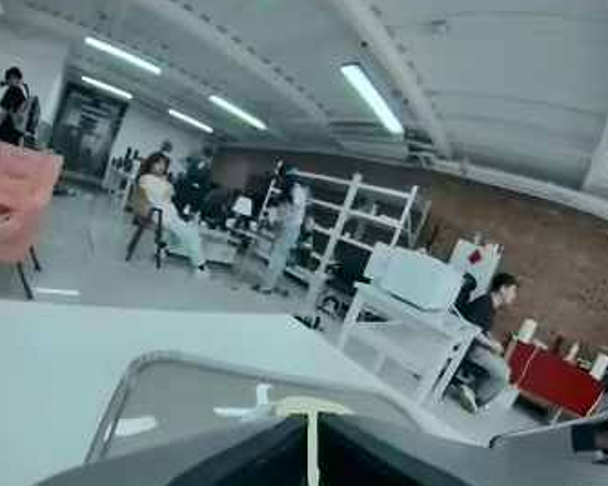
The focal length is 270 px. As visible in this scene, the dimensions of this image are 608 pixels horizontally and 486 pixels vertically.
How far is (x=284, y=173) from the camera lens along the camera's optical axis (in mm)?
3350

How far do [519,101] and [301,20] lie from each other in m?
2.383

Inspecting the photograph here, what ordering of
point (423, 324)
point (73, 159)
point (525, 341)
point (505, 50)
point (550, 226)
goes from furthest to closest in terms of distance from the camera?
point (73, 159) > point (550, 226) > point (525, 341) > point (505, 50) > point (423, 324)

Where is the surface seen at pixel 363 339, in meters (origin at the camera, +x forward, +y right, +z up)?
(1.357, 0.309, -0.502)

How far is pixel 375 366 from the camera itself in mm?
1990

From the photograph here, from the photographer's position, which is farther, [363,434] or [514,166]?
[514,166]

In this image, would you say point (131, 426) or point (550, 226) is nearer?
point (131, 426)

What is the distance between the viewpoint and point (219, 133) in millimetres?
5499

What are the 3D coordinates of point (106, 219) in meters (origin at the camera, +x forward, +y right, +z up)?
(3.870, -3.120, 0.438)

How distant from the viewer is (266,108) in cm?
521.2

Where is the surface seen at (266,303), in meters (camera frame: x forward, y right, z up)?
(3.034, -0.425, -0.675)

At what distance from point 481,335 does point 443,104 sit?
262.3cm

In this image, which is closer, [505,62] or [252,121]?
[505,62]

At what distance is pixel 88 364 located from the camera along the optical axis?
220 mm

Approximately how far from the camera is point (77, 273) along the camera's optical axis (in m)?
1.935

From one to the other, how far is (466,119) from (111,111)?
6.158 m

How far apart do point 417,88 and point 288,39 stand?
162.1cm

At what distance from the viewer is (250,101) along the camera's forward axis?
513.4cm

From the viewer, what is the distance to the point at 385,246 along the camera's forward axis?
1767mm

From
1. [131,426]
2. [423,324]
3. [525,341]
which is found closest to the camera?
[131,426]

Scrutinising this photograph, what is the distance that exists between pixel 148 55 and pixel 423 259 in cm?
566.7

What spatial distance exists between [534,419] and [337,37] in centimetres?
470.4

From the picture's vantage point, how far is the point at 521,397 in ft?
8.025
